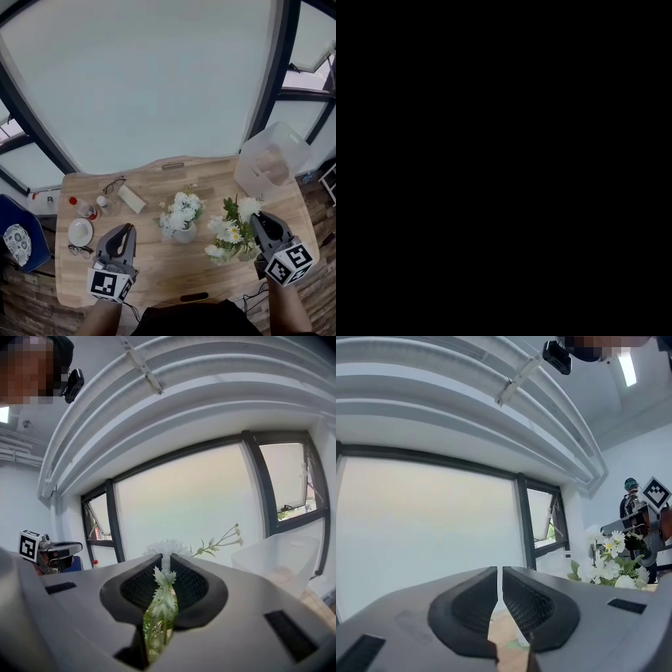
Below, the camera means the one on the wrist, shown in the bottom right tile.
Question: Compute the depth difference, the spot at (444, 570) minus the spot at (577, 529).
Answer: -85.0 centimetres.

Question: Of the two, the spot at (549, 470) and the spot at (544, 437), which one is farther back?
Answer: The spot at (549, 470).

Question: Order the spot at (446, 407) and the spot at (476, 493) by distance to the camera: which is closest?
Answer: The spot at (446, 407).

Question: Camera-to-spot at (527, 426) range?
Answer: 92.7 centimetres.

